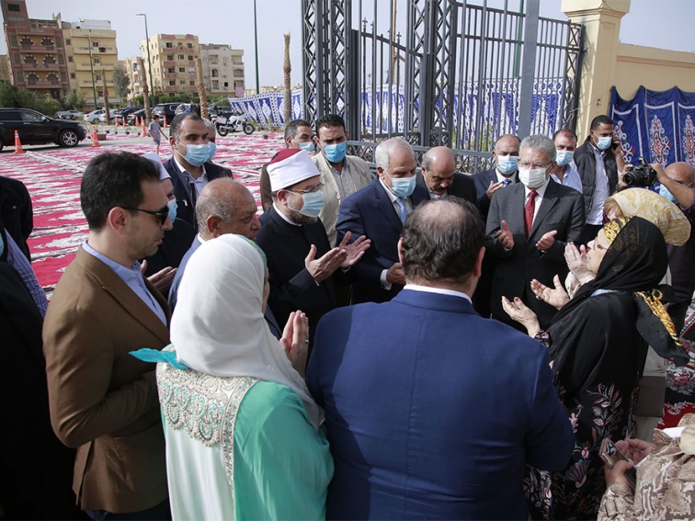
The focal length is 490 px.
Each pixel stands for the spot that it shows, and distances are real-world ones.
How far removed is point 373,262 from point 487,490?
1989mm

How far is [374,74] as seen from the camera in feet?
20.1

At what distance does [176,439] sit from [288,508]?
35 centimetres

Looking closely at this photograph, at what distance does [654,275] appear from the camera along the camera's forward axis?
71.6 inches

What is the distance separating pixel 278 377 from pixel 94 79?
72241 millimetres

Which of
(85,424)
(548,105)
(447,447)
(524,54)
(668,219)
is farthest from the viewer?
(548,105)

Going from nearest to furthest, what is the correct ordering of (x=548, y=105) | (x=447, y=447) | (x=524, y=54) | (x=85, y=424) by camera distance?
(x=447, y=447), (x=85, y=424), (x=524, y=54), (x=548, y=105)

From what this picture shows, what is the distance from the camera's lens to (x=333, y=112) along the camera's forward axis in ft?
22.2

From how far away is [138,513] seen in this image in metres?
1.63

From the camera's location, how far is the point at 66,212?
9528mm

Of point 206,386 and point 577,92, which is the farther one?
point 577,92

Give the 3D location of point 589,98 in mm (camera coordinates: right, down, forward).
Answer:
(4301, -2873, 8536)

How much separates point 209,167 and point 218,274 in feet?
9.95

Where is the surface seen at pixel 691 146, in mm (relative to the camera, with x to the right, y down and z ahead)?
(7660, -2537, 10630)

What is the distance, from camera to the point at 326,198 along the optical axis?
391 cm

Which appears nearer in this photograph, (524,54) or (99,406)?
(99,406)

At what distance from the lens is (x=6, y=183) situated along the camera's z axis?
3.40m

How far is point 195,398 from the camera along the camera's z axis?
126 centimetres

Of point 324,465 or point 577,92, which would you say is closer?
point 324,465

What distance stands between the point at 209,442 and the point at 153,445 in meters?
0.47

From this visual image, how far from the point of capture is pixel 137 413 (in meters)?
1.47

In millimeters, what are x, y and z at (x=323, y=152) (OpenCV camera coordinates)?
(-212, -944, 4290)

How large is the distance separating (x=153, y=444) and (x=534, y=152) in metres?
2.85
